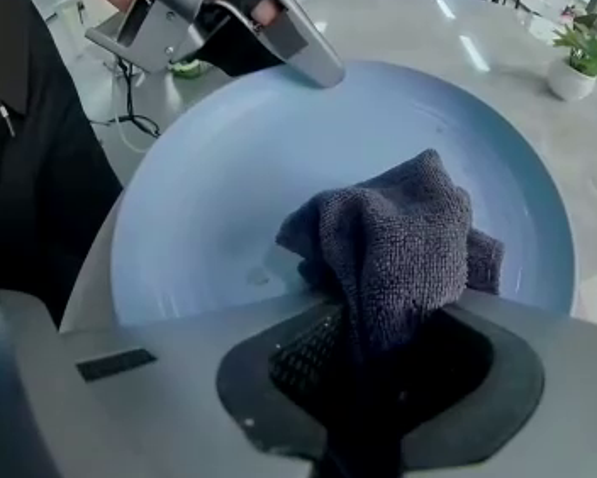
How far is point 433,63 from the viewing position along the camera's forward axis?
0.205 m

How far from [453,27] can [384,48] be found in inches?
6.06

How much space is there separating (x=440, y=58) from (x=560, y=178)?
196 millimetres

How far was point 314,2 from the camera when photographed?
304mm

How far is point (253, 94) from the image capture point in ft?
0.454

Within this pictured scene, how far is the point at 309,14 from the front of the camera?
0.286 meters

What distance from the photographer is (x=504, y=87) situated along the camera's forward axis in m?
0.177

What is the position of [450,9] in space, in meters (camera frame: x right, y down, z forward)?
(0.246, -0.402, 0.267)

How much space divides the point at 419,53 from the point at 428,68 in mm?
37

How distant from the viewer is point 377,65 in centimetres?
12.3

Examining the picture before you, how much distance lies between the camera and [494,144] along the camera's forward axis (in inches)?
4.09

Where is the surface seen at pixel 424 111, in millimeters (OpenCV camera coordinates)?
(70, -72, 119)

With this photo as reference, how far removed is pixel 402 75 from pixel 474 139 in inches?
2.31

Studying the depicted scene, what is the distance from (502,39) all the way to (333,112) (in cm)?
35.5

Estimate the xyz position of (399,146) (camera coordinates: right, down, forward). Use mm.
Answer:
(54, -50, 126)

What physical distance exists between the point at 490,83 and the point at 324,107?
20.4 centimetres

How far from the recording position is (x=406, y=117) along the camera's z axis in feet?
0.406

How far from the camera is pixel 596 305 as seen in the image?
99mm
